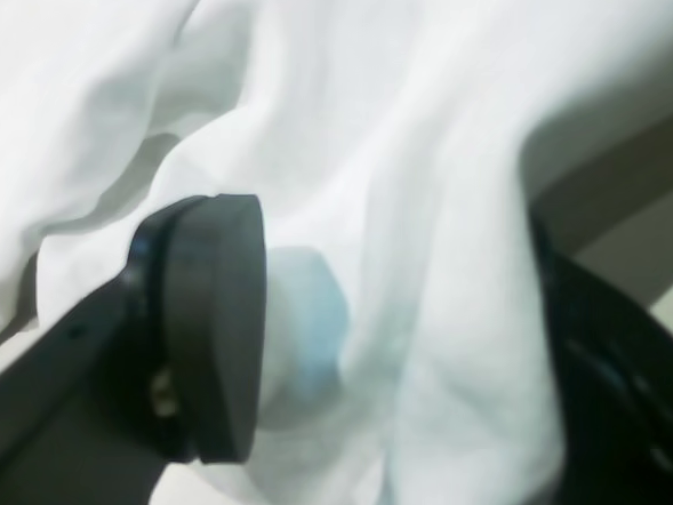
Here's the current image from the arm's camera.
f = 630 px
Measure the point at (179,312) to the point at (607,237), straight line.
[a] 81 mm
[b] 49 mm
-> a
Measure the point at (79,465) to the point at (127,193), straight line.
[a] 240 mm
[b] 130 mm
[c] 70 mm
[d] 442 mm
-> b
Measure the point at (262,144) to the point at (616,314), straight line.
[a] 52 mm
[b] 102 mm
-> b
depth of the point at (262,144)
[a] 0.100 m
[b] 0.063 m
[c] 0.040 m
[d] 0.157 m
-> d
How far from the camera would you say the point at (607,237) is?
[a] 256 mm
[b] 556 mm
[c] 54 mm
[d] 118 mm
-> d
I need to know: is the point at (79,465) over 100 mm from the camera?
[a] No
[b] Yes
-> a
